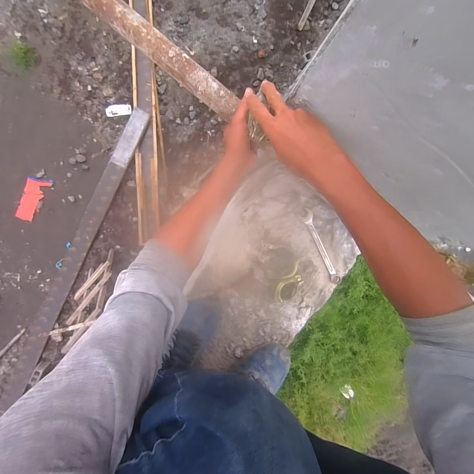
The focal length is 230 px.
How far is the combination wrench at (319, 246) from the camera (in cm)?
54.0
